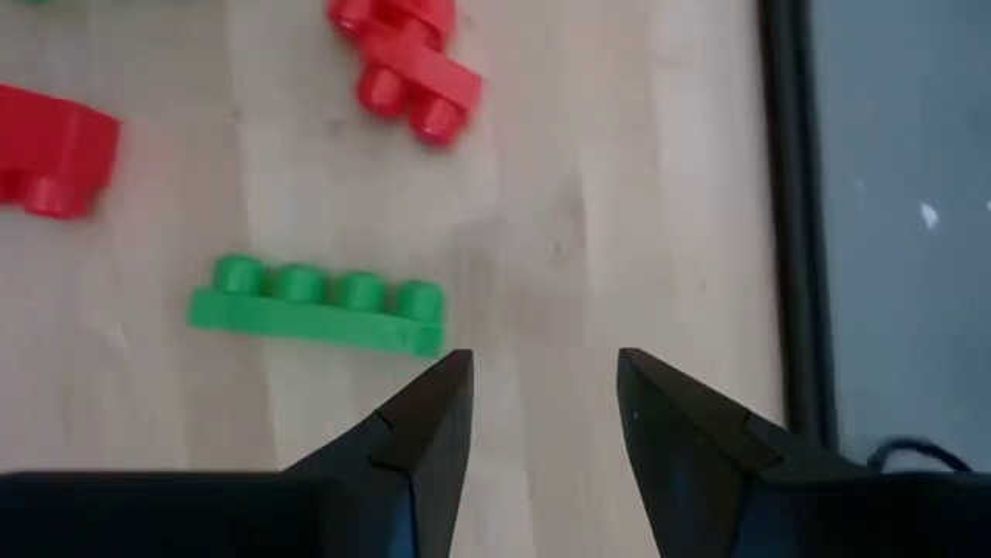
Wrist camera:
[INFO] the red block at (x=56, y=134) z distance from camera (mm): 240
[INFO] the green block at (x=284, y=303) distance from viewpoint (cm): 24.9
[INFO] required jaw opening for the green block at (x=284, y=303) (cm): 3.7
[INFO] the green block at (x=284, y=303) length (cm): 12.4
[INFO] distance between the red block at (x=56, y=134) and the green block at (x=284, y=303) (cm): 13.5
